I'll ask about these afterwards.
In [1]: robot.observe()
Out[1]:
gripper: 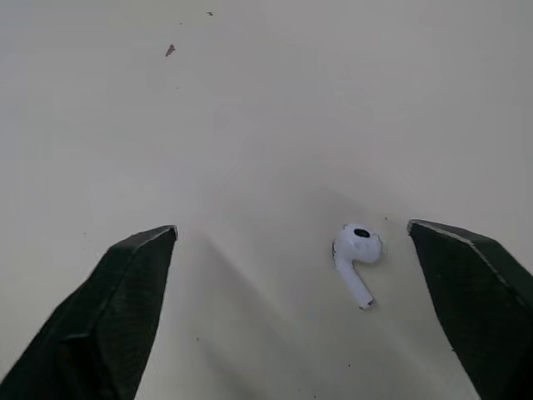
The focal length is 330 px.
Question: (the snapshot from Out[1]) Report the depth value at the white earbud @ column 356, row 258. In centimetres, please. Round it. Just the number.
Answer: 12

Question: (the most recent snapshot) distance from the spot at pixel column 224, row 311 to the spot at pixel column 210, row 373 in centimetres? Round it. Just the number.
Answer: 2

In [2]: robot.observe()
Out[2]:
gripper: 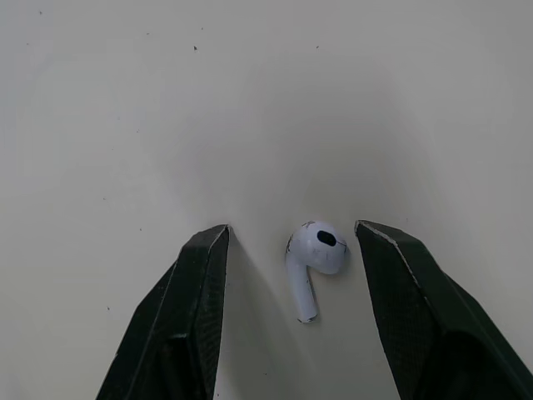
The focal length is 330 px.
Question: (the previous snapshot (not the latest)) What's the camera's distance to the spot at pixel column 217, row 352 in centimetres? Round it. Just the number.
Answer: 12

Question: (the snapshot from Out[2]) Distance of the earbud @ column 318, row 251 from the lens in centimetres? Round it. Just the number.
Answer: 10

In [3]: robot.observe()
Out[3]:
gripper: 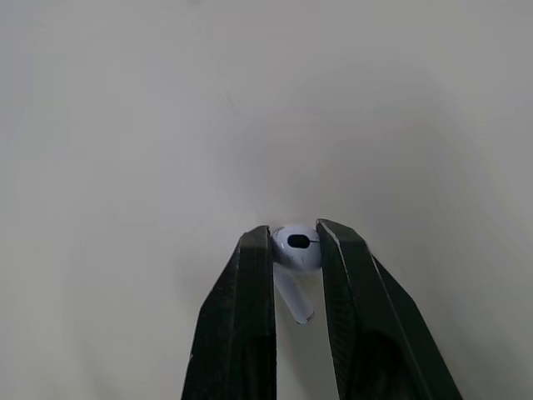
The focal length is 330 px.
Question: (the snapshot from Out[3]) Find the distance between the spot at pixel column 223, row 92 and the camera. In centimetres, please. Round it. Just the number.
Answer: 11

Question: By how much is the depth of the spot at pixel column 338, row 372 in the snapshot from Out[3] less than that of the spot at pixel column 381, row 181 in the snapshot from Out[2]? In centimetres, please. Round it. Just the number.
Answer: 3

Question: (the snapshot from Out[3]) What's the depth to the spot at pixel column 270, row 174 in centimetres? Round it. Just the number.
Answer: 11

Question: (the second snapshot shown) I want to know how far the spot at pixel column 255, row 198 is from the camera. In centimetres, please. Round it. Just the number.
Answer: 10

